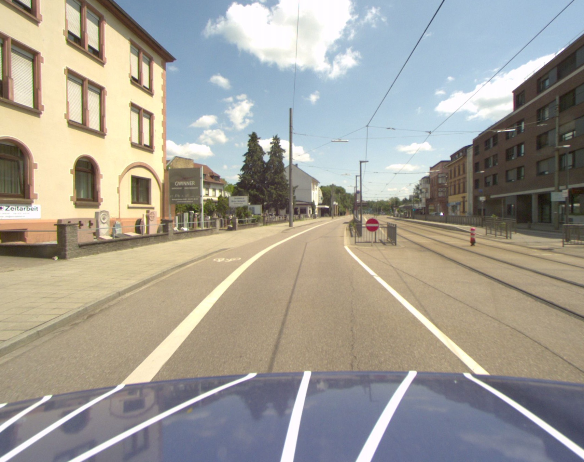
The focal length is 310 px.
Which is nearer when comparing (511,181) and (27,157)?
(27,157)

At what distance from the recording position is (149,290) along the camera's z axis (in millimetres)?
7335

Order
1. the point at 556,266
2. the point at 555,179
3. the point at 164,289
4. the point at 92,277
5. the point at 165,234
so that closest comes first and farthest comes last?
the point at 164,289, the point at 92,277, the point at 556,266, the point at 165,234, the point at 555,179

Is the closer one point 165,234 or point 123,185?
point 165,234

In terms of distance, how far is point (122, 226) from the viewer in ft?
53.2

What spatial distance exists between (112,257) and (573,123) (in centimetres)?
3858

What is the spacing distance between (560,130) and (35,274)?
41.3 meters

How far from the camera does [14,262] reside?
9562 millimetres

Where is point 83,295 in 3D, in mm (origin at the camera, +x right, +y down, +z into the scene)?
(-4099, 1271, 6471)

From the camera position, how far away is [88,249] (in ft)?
33.9

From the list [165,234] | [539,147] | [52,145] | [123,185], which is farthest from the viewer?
[539,147]

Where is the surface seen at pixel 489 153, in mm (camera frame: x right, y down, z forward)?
(31063, -12138, 46616)

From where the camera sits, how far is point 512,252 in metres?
12.1

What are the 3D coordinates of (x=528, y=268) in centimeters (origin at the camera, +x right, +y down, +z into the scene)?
(675, 107, 855)

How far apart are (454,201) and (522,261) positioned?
62813mm

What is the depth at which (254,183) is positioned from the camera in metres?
57.7

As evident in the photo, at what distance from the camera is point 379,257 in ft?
35.5

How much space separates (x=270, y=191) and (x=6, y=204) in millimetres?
47628

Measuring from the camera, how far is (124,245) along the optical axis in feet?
39.2

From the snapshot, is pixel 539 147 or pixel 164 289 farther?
pixel 539 147

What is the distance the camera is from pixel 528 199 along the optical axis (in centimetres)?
3791

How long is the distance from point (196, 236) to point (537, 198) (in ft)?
125

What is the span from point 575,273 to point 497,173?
44.2 metres
